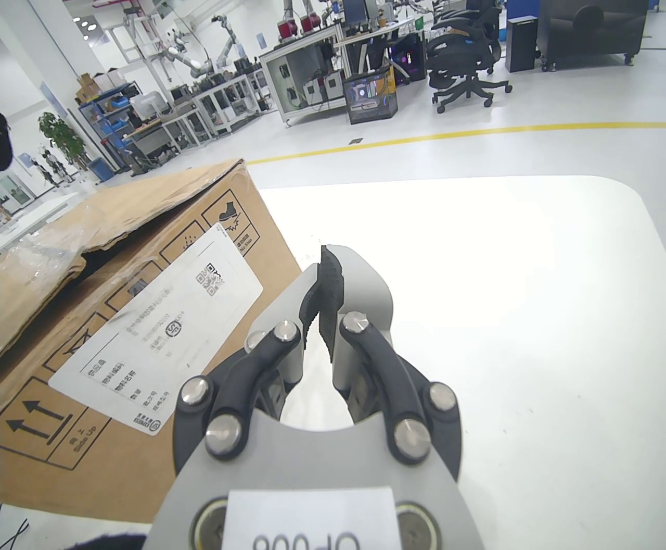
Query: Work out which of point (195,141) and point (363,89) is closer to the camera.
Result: Point (363,89).
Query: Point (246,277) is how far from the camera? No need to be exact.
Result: 0.2 m.
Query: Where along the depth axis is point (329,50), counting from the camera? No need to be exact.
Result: 3.1 m.
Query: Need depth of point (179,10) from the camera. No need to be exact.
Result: 4.7 m.
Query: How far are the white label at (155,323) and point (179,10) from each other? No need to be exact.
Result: 7.6 m.
